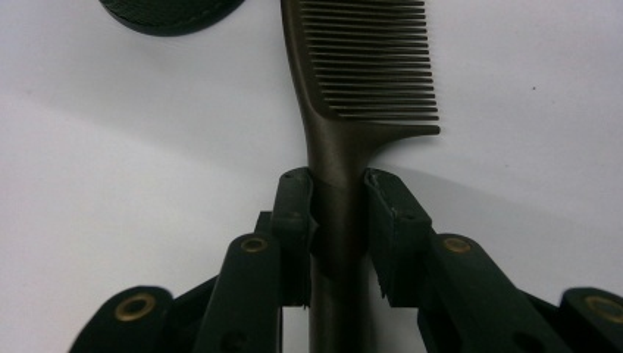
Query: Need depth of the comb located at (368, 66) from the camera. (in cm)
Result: 9.3 cm
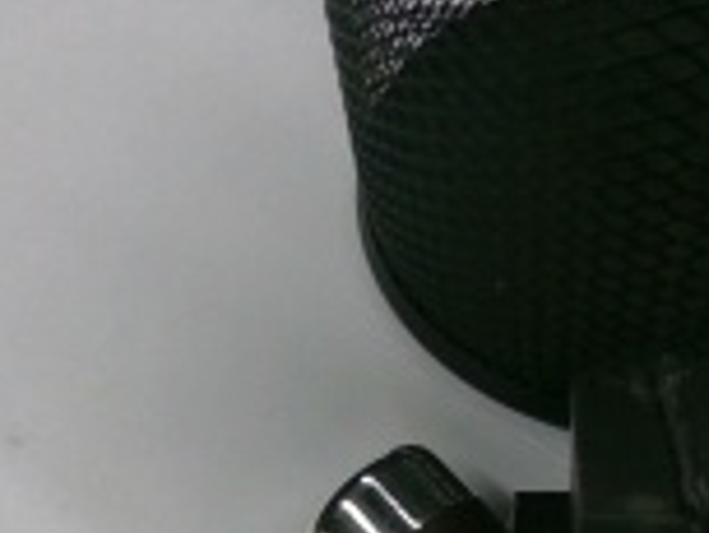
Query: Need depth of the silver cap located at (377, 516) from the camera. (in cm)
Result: 9.5 cm
